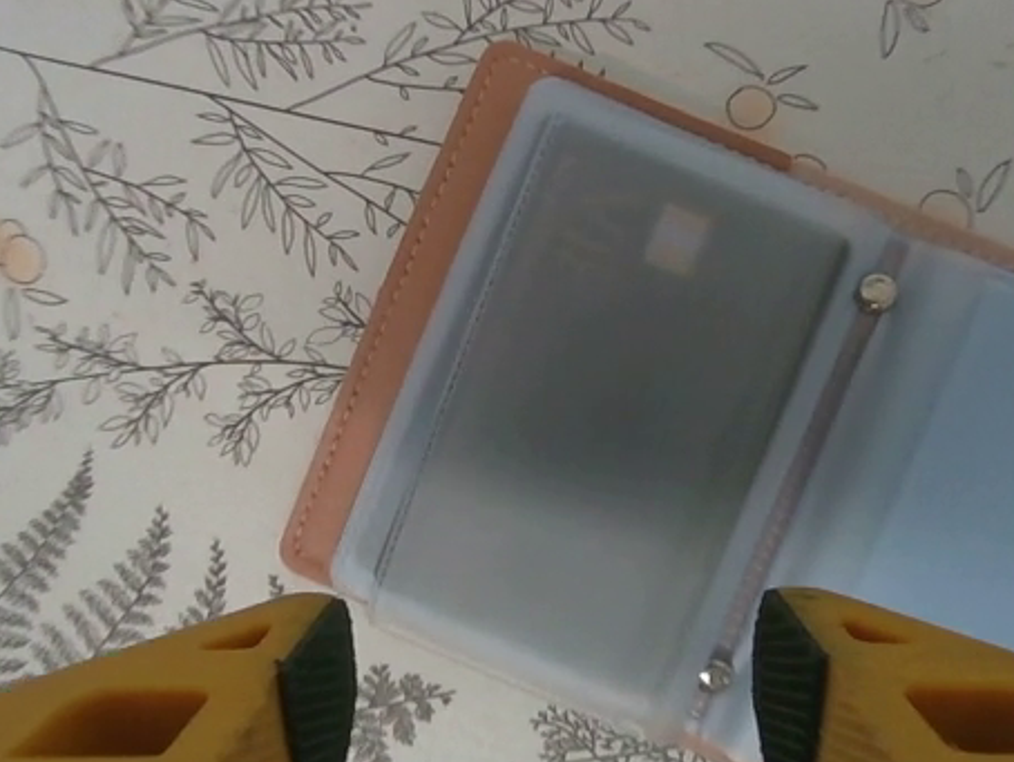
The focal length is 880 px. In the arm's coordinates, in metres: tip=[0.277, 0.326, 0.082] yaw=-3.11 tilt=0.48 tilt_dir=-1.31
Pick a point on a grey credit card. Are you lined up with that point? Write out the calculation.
Grey credit card: at (617, 383)
Spot straight below the gripper: (593, 516)
Error right in the picture: about 0.004 m
Error up in the picture: about 0.023 m
Picture right, in the arm's axes = (cos(yaw), sin(yaw)) = (cos(-3.11), sin(-3.11)) = (-1.000, -0.032)
Picture up, in the arm's axes = (-sin(yaw), cos(yaw)) = (0.032, -1.000)
Move = error right * picture right + error up * picture up = 0.004 * (-1.000, -0.032) + 0.023 * (0.032, -1.000) = (-0.003, -0.023) m
New position = tip + move = (0.277, 0.326) + (-0.003, -0.023) = (0.274, 0.303) m
Length of the move = sqrt((-0.003)^2 + (-0.023)^2) = 0.023 m
Lined up (within 0.02 m)? 0.023 >= 0.02, so no
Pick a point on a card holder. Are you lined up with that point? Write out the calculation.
Card holder: at (396, 307)
Spot straight below the gripper: (593, 516)
Error right in the picture: about -0.036 m
Error up in the picture: about 0.036 m
Picture right, in the arm's axes = (cos(yaw), sin(yaw)) = (cos(-3.11), sin(-3.11)) = (-1.000, -0.032)
Picture up, in the arm's axes = (-sin(yaw), cos(yaw)) = (0.032, -1.000)
Move = error right * picture right + error up * picture up = -0.036 * (-1.000, -0.032) + 0.036 * (0.032, -1.000) = (0.037, -0.035) m
New position = tip + move = (0.277, 0.326) + (0.037, -0.035) = (0.314, 0.291) m
Length of the move = sqrt(0.037^2 + (-0.035)^2) = 0.051 m
Lined up (within 0.02 m)? 0.051 >= 0.02, so no
